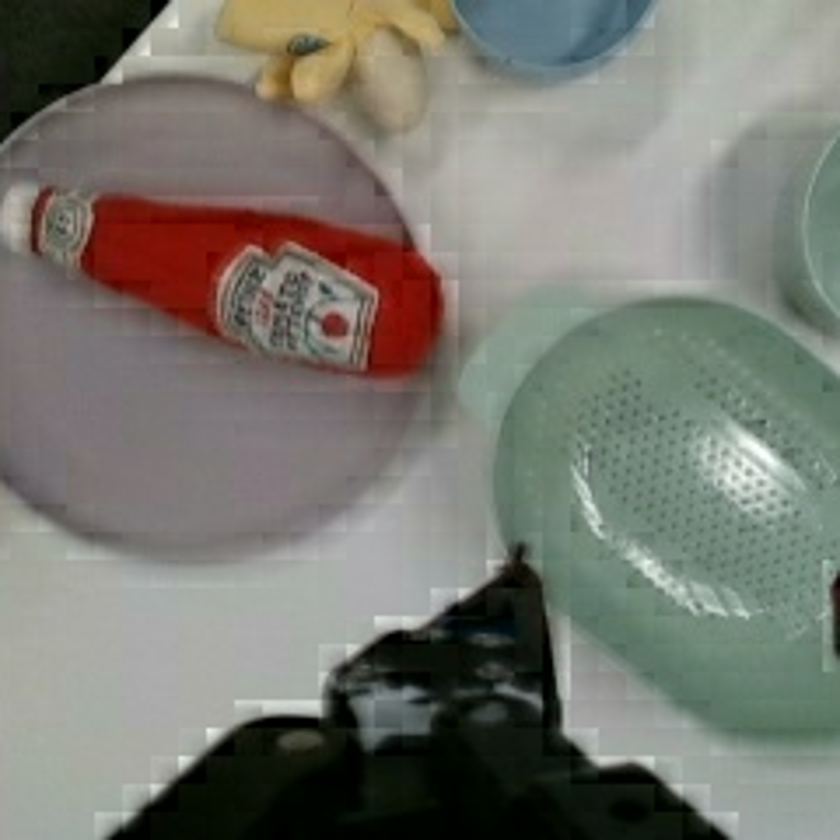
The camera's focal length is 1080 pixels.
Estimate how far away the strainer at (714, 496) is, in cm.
54.5
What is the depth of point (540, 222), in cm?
59.0
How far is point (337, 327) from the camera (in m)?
0.495
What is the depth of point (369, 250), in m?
0.507
